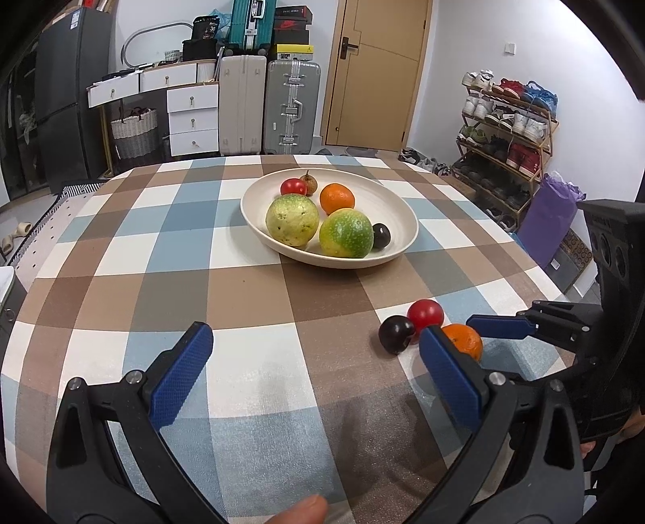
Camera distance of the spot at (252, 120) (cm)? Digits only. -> 142.6
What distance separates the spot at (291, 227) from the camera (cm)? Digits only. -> 20.9
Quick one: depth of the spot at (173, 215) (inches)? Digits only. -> 10.4
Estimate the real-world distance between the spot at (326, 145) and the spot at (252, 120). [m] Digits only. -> 0.910
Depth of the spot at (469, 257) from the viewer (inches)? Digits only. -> 10.6
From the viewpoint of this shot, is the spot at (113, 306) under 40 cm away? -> Yep.
